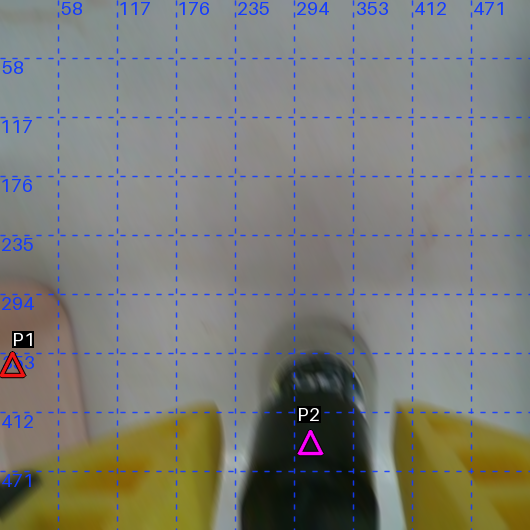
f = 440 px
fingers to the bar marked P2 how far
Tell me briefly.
Approximately 0.7 in.
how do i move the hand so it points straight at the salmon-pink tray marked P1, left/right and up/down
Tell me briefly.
Needs 2.9 in left and 0.1 in up to point at the salmon-pink tray marked P1.
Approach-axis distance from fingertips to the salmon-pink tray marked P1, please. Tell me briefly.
It's 0.6 in.
